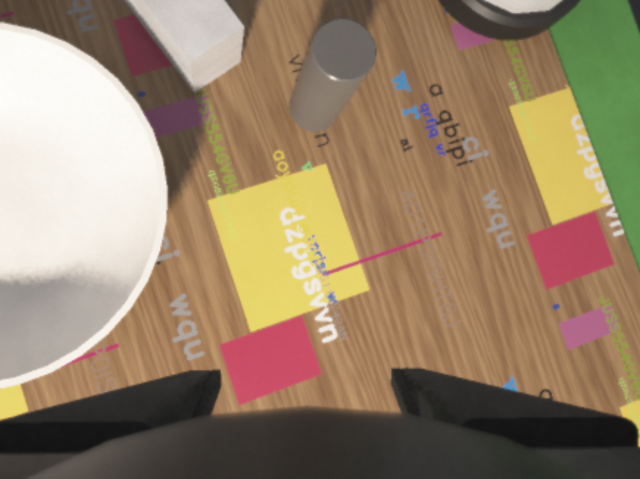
(1) The cylinder at (x=331, y=72) — depth (mm)?
Solution: 237 millimetres
(2) What's the distance to the surface at (x=356, y=160) from the camera position (mm)?
Solution: 316 millimetres
(3) Is it the surface at (x=106, y=118) or the surface at (x=573, y=290) that's farther from the camera?
Solution: The surface at (x=573, y=290)
(4) Please tell me the depth of the surface at (x=434, y=35) as seen from the camera. Report lengths in mm.
Solution: 329 millimetres
(5) dist the surface at (x=581, y=290) to the cylinder at (x=331, y=72) (mm)?
Solution: 188 millimetres
(6) How far are the surface at (x=84, y=44) and the surface at (x=224, y=263) from each other (mm)?
Solution: 129 millimetres
(7) How far is the surface at (x=224, y=263) from me, looking through this camera (mm)?
Solution: 300 millimetres
(8) The surface at (x=581, y=290): more than 130 millimetres from the lens or not?
Solution: Yes
